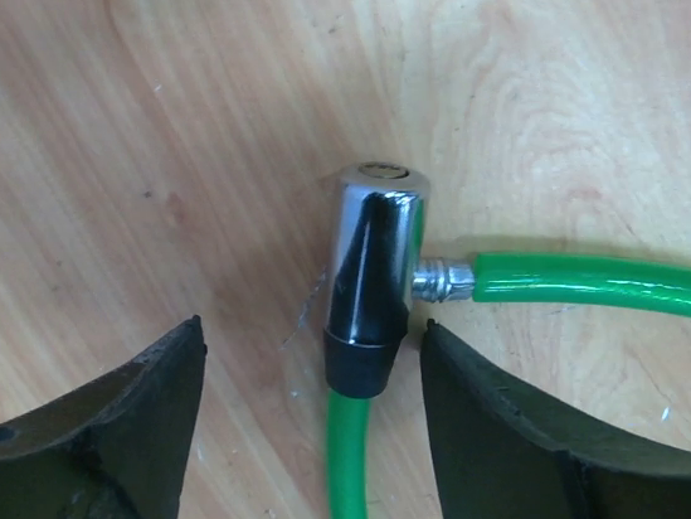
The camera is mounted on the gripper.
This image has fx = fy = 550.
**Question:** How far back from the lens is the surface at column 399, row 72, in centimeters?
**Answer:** 12.7 centimeters

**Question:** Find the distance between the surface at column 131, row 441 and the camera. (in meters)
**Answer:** 0.086 meters

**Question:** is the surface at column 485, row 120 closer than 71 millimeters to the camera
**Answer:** nope

